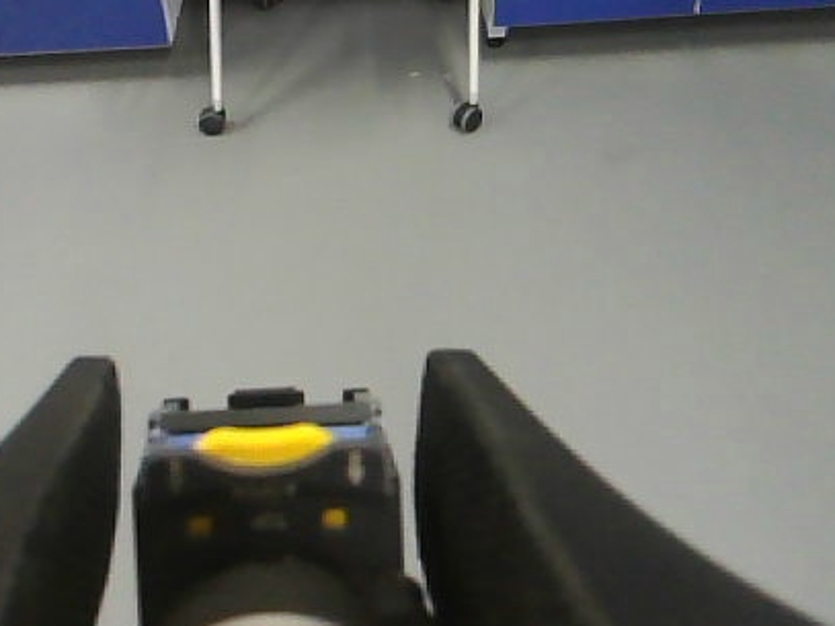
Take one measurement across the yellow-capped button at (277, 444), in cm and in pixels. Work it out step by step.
Actual span ≈ 1.4 cm
Edges: (198, 449), (331, 442)
Span in pixels = √((331 - 198)² + (449 - 442)²) = 133 px
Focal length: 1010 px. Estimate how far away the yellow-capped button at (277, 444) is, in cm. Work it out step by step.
Depth = focal length × actual span / span in pixels = 1010 × 1.4 / 133 = 10.6 cm
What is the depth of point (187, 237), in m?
1.73
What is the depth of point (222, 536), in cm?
10.1
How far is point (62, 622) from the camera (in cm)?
8.9
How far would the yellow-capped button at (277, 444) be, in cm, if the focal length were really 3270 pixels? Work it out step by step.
Depth = focal length × actual span / span in pixels = 3270 × 1.4 / 133 = 34.4 cm
